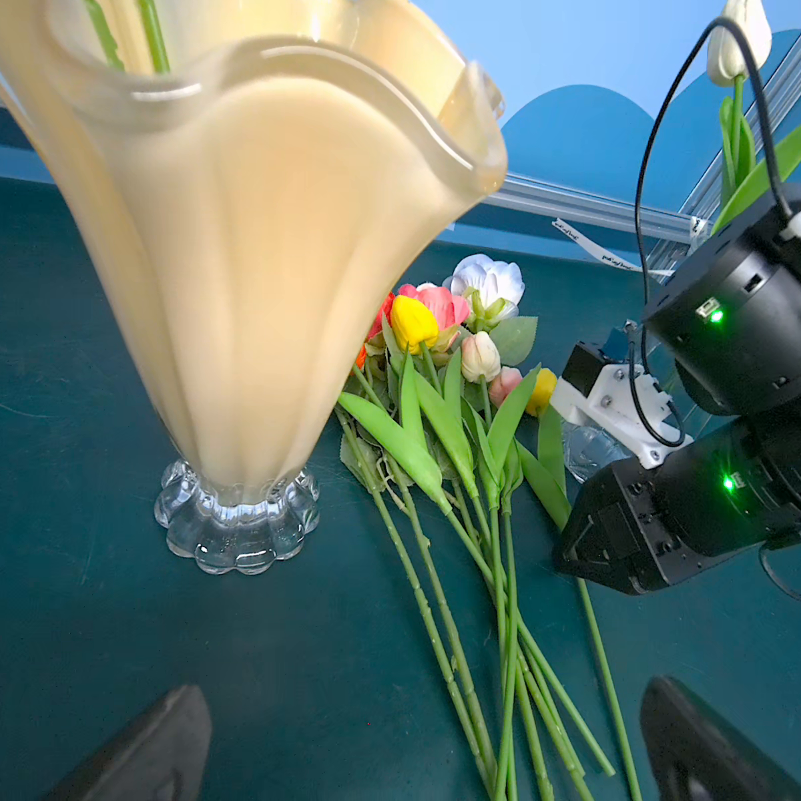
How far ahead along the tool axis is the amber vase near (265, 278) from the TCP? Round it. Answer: roughly 6 centimetres
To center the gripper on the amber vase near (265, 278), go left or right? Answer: left
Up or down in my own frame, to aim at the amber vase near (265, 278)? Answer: up
